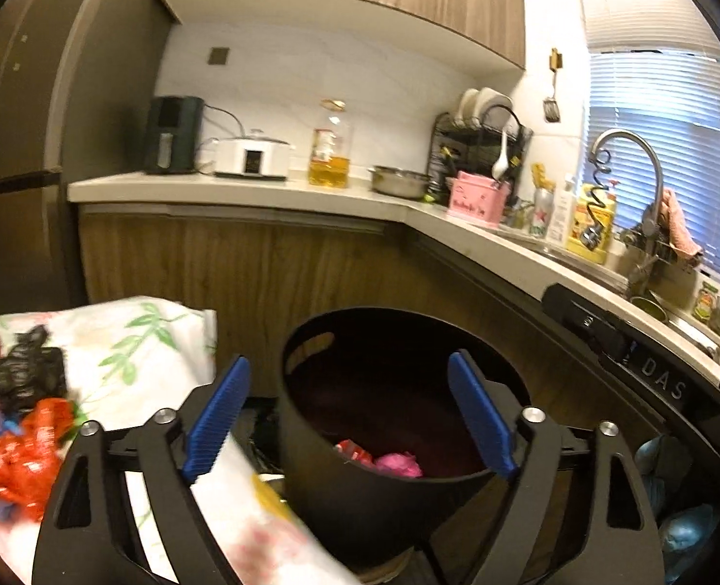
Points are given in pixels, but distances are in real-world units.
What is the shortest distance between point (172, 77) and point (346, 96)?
79.4 centimetres

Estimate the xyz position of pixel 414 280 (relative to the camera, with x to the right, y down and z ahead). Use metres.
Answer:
(0.142, -0.030, 0.756)

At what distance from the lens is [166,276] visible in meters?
0.678

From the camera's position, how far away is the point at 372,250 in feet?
2.678

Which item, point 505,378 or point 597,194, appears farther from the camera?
point 597,194

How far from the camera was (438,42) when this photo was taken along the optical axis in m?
0.878

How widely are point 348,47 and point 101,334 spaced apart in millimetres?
1378

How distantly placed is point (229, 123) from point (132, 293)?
78.3 cm

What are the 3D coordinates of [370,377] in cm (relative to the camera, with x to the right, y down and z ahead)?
(1.4, 10.6, 35.7)

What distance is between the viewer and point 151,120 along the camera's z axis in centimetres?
70.5

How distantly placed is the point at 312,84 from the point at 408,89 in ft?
1.482

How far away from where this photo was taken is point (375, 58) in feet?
3.384

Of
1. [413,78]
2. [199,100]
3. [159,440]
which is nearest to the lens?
[159,440]

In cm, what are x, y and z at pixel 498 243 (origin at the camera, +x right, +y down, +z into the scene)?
(22.1, -7.7, 43.0)

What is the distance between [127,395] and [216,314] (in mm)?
579

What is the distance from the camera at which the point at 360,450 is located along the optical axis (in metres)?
0.371

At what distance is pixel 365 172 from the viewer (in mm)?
1246

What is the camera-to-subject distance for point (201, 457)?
6.4cm

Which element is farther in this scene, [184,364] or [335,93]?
[335,93]

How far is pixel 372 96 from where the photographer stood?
1.112 m

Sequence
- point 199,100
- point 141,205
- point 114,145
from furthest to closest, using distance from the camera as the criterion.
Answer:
point 199,100
point 114,145
point 141,205

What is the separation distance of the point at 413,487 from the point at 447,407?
0.212 meters
